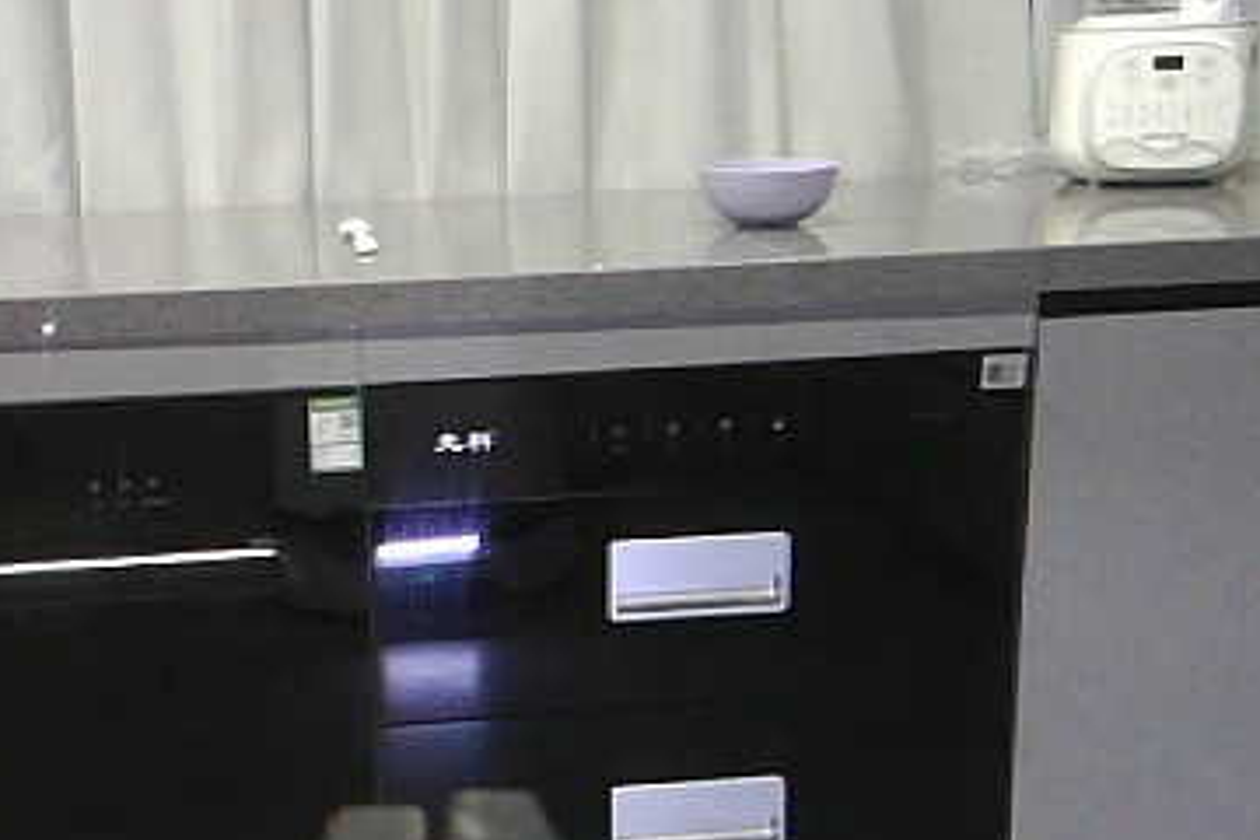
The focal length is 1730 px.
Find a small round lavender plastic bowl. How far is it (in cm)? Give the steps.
Pixel: (768, 190)
Opposite edges: (708, 194), (831, 194)
Size in pixels = 831 - 708 = 123 px
Real size ~ 11.3 cm
Depth = focal length * real size / size in pixels = 1730 * 11.3 / 123 = 158.9 cm
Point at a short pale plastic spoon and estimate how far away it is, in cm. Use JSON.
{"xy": [358, 236], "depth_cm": 164.8}
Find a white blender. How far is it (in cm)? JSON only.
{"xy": [1156, 12], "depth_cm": 183.8}
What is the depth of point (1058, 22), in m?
2.02
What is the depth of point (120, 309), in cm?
141.1
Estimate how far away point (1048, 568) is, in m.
1.56
